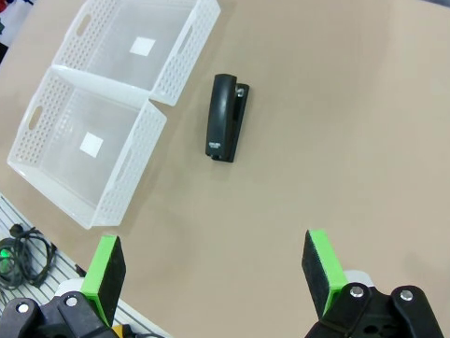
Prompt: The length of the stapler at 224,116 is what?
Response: 0.114 metres

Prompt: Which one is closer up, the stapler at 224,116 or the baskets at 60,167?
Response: The stapler

